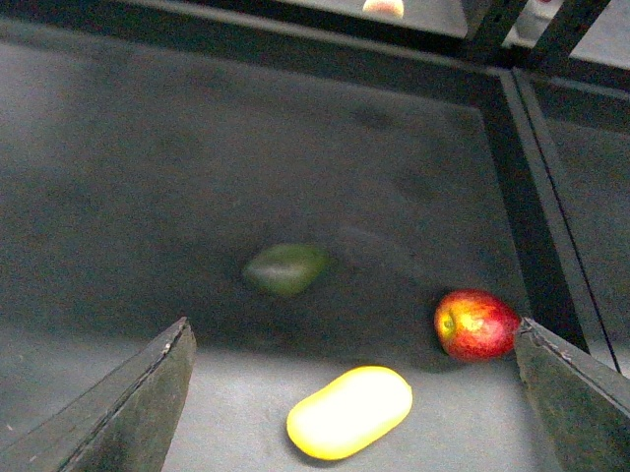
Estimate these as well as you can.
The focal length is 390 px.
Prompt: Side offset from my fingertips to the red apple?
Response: right 0.148 m

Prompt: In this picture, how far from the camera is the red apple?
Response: about 0.382 m

